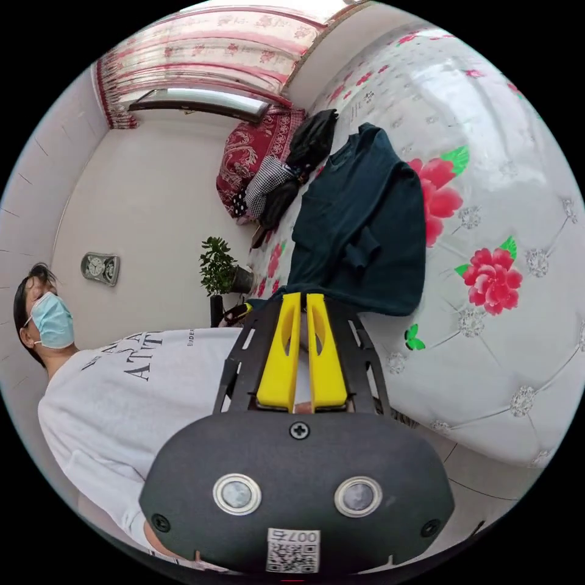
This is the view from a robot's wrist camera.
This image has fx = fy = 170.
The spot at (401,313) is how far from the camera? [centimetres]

About 24.7 cm

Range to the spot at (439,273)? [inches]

About 8.2 in

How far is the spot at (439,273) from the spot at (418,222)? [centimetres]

About 10.6 cm

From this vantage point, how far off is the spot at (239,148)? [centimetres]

About 119.2 cm

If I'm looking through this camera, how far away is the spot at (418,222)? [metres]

About 0.243 m

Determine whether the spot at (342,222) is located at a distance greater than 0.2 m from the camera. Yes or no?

Yes

